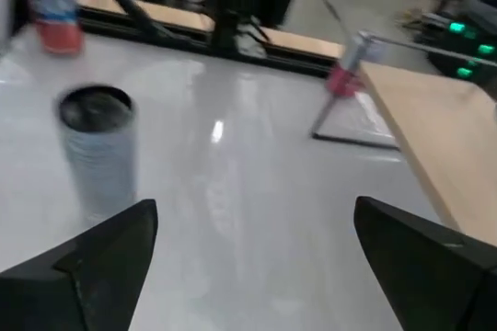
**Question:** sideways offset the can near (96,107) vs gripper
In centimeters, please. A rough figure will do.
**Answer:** 11 to the left

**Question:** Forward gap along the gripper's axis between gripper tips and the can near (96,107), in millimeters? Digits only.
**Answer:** 122

